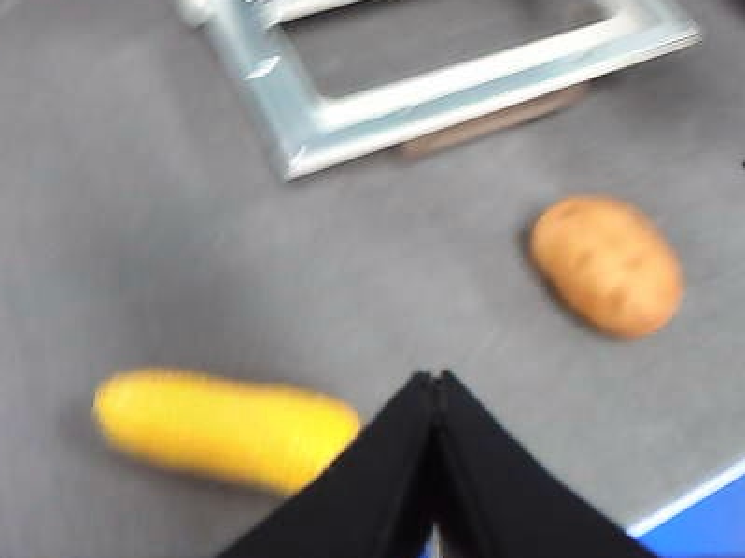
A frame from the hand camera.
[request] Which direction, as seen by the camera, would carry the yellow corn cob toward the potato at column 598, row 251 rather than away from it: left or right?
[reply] right
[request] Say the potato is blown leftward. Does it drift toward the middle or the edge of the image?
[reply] the middle
